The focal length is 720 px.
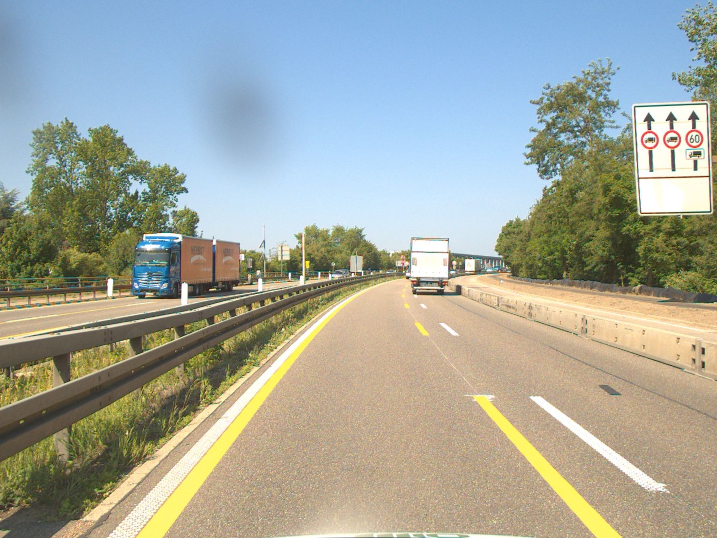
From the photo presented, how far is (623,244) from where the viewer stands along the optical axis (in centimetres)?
4604

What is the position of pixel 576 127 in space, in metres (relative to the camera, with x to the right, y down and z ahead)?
(16.32, -10.12, 53.82)

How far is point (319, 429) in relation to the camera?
23.4ft

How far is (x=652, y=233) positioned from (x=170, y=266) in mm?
30055

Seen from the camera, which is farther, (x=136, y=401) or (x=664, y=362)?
(x=664, y=362)

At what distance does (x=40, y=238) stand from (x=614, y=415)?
176 feet

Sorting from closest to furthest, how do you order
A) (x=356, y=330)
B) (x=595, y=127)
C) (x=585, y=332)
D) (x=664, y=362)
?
(x=664, y=362)
(x=585, y=332)
(x=356, y=330)
(x=595, y=127)

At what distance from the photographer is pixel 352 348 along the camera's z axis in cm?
1454

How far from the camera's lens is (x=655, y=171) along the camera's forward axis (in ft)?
93.0

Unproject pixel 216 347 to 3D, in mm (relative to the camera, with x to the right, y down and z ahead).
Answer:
(-2096, 1099, 10698)

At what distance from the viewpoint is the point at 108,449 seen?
17.0 feet

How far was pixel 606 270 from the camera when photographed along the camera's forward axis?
49968mm

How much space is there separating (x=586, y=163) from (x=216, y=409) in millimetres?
48359

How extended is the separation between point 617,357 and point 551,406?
5.36m

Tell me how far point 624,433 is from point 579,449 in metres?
0.75

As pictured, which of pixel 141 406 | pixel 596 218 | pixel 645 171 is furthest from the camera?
pixel 596 218

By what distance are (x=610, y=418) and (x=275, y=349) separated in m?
7.71

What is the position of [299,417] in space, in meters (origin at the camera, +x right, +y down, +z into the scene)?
(-0.63, 1.51, 7.75)

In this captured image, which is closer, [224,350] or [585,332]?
[224,350]

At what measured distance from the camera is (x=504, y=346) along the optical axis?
49.7ft

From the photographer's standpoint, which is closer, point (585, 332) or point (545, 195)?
point (585, 332)

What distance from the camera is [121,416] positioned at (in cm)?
708

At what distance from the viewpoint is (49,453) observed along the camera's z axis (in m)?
5.98
